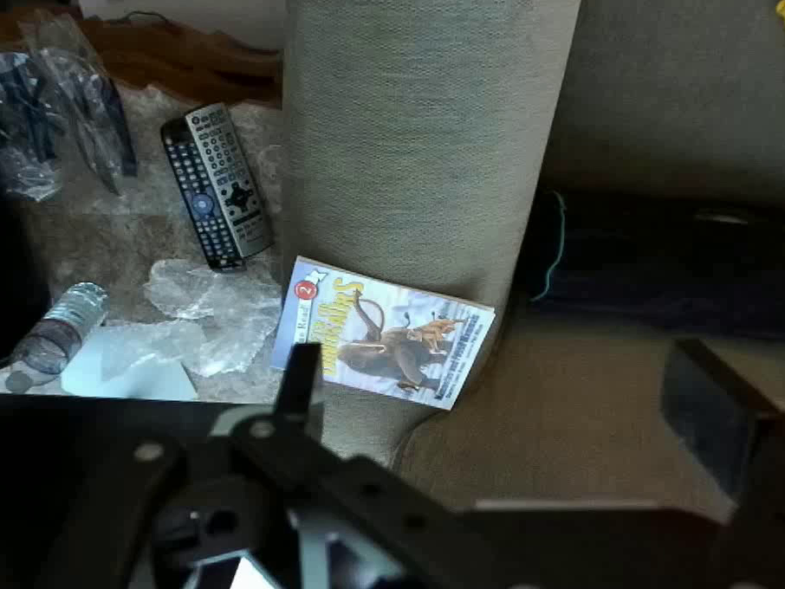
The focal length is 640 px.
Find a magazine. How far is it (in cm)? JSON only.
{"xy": [398, 334], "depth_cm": 74.7}
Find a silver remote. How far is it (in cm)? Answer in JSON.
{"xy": [210, 119], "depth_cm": 73.9}
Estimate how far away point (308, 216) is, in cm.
69.3
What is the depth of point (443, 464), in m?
0.76
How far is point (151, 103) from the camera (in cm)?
75.9
